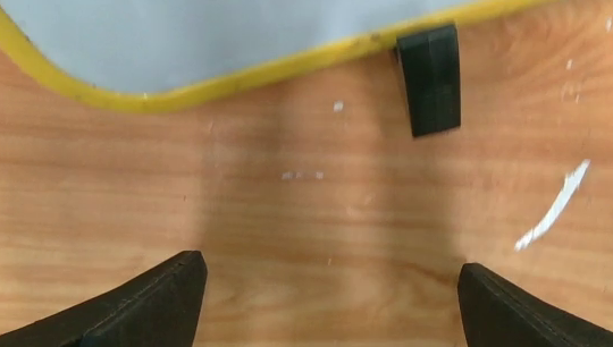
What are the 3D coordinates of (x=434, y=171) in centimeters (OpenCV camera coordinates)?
(3.9, 0.0, 14.8)

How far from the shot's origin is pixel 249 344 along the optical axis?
0.503 ft

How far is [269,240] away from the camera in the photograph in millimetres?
152

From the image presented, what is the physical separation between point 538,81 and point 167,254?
0.125 metres

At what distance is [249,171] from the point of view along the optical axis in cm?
15.2

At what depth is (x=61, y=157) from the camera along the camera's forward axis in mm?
156

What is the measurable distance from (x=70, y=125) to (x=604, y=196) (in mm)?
165

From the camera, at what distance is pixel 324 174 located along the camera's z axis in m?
0.150

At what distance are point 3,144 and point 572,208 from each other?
6.97 inches

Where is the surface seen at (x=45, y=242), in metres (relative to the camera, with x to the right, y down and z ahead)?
(-0.082, 0.022, 0.157)

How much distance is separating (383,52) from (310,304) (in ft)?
0.263

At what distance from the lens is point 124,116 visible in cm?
15.4

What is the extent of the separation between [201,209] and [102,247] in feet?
0.111

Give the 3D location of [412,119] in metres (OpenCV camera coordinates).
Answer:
(0.027, -0.014, 0.124)

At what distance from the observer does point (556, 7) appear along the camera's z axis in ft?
0.474

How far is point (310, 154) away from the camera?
0.151m

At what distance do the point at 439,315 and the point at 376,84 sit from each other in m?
0.074

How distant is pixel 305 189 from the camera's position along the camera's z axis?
151 mm
